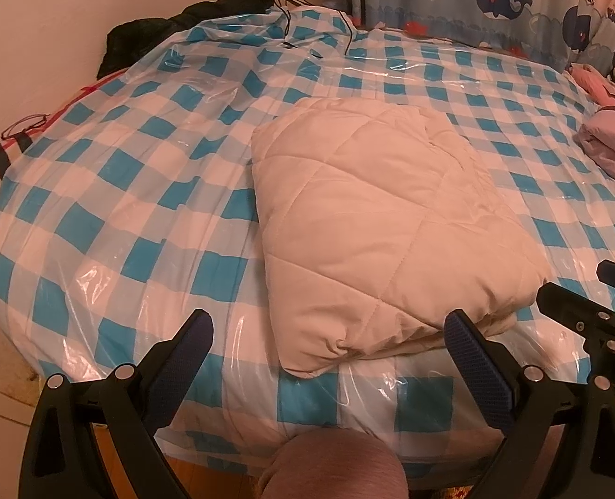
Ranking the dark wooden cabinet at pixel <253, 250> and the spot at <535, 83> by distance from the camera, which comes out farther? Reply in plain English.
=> I can't tell, because I don't see any dark wooden cabinet.
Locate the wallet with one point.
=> The camera can't see the wallet from here.
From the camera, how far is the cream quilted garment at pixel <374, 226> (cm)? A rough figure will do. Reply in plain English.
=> From the lens, the cream quilted garment at pixel <374, 226> is about 20 centimetres away.
